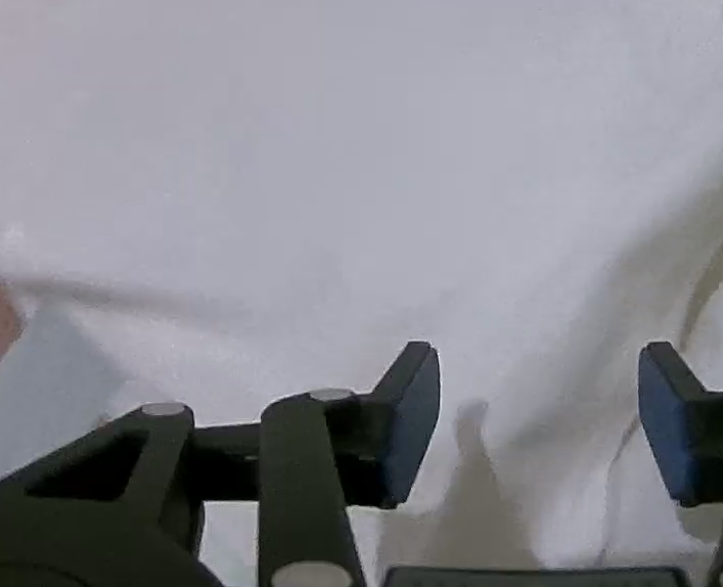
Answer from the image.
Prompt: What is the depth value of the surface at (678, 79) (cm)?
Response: Approximately 25.5 centimeters.

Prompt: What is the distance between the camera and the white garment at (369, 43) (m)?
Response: About 0.313 meters from the camera.

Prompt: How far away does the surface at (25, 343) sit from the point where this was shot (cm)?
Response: Roughly 30.8 centimeters.

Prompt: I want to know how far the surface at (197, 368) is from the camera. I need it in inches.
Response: Close to 10.8 inches.

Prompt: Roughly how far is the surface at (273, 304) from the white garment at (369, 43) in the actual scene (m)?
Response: My estimate is 0.119 meters.

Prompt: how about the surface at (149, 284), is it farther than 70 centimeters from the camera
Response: no

